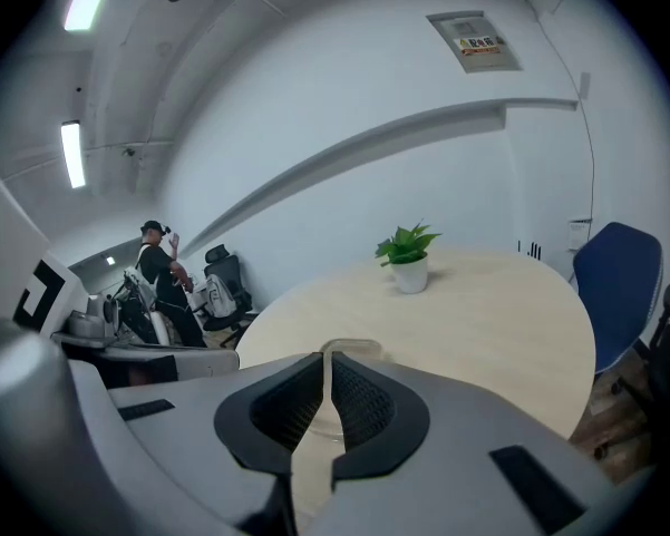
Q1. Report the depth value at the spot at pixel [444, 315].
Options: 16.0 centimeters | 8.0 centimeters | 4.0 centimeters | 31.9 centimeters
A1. 31.9 centimeters

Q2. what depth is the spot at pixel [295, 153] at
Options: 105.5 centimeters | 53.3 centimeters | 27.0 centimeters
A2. 105.5 centimeters

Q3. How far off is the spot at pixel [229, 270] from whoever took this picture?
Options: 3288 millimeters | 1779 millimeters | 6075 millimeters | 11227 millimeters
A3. 1779 millimeters

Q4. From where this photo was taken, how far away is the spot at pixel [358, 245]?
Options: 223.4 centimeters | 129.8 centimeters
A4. 129.8 centimeters

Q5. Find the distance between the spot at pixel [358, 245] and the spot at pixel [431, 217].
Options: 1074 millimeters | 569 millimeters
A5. 569 millimeters

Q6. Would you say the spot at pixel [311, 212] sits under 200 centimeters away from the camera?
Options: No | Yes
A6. Yes

